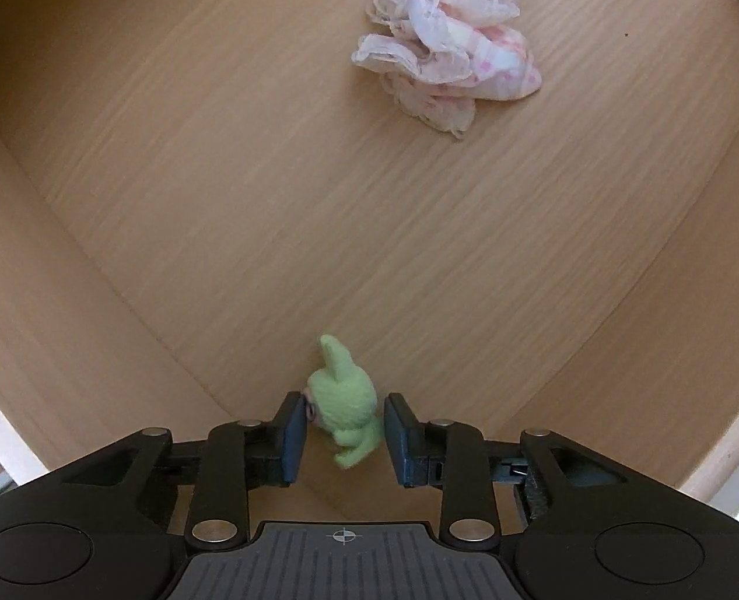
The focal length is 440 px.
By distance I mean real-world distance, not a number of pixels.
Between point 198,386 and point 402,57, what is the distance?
148mm

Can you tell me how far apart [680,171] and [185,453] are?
223mm

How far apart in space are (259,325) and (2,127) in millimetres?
173

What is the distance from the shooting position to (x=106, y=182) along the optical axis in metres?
0.157

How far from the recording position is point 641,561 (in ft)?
0.157

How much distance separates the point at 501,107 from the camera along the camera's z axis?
15.7 cm

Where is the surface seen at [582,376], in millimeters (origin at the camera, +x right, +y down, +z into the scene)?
(87, 31, 161)

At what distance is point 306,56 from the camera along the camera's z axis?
0.153 m

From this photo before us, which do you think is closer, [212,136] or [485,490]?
[485,490]

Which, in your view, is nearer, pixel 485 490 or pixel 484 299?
pixel 485 490

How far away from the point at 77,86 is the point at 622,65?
248 millimetres

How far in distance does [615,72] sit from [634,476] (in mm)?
171

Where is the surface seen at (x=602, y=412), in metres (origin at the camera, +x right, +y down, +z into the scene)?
(0.086, 0.040, 0.140)

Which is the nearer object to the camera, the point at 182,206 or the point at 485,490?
the point at 485,490

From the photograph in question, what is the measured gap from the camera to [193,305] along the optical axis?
6.49 inches

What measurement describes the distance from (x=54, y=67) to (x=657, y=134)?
28.5cm

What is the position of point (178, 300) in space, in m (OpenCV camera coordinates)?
(-0.077, 0.000, 0.164)

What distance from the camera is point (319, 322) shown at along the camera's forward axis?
0.549ft

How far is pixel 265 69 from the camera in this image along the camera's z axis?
0.502ft

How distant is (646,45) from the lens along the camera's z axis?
15.2 centimetres

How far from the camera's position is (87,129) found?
153 millimetres
